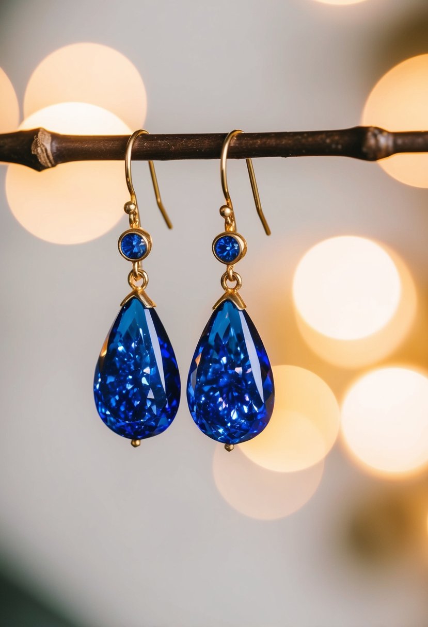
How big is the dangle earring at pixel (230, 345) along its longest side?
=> 4.4 centimeters
